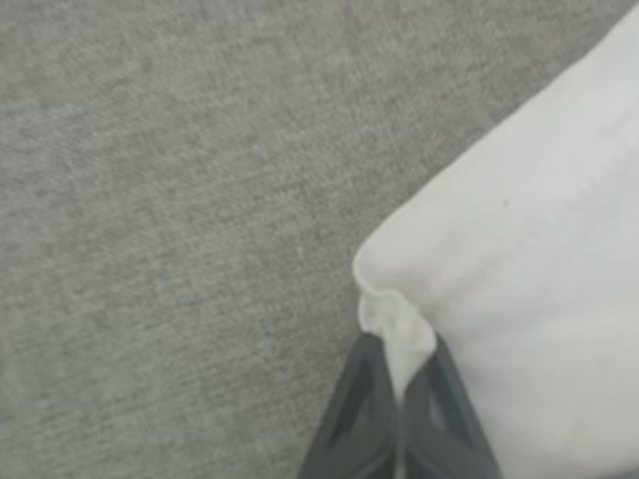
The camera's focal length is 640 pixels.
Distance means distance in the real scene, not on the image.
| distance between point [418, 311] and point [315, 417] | 2.2 centimetres |
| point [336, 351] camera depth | 9.8 centimetres |
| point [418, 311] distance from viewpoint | 9.8 centimetres |
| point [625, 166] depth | 9.6 centimetres |
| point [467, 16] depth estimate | 11.1 centimetres |
